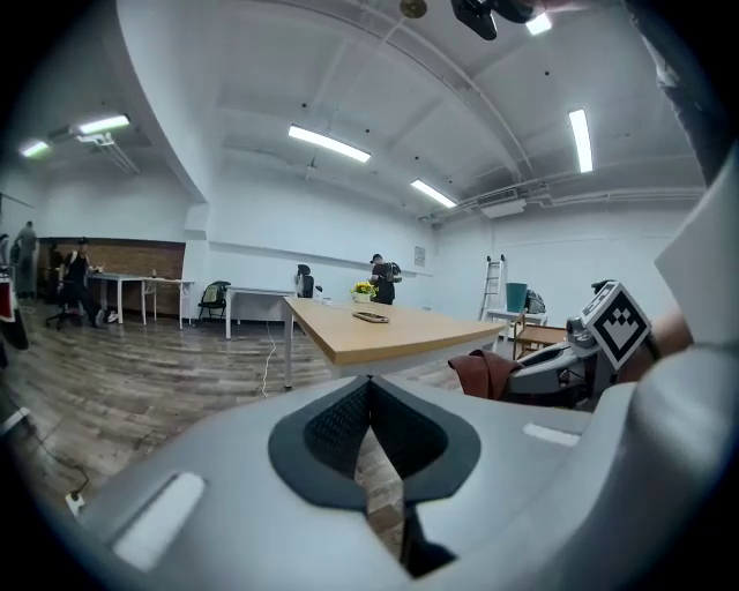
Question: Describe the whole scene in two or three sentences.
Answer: A wide fisheye view shows a large white-walled room with a wood-look floor and long ceiling lights, seen from behind a gripper with dark jaws. A light wooden table stands in the middle, and a second gripper with a black-and-white marker holds a reddish-brown cloth on the right. A few people are in the background, including one sitting near a desk on the left and one standing with a backpack beyond the table.

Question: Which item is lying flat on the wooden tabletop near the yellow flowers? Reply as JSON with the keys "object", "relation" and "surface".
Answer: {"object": "phone", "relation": "on", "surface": "wooden table"}

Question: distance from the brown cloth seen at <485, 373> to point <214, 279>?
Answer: 3.75 m

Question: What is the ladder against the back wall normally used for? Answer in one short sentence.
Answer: It is used for climbing up to reach high places.

